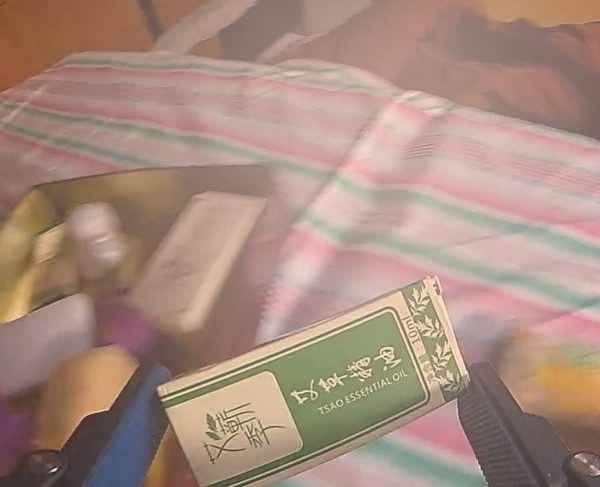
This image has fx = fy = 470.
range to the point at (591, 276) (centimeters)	28
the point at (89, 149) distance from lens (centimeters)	54
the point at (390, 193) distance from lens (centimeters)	36
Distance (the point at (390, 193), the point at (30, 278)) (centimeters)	33
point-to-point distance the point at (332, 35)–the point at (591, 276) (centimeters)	47
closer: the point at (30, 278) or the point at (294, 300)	point at (294, 300)
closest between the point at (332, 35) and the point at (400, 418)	point at (400, 418)
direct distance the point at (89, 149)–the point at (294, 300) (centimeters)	37
